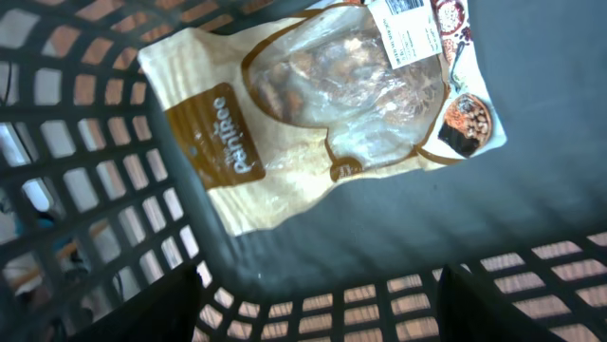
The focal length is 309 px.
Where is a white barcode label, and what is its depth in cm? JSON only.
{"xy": [410, 30], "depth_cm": 19.8}
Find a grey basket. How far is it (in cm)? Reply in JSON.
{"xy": [86, 181], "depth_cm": 19.5}
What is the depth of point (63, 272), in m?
0.17
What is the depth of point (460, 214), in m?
0.25
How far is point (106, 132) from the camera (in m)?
0.22
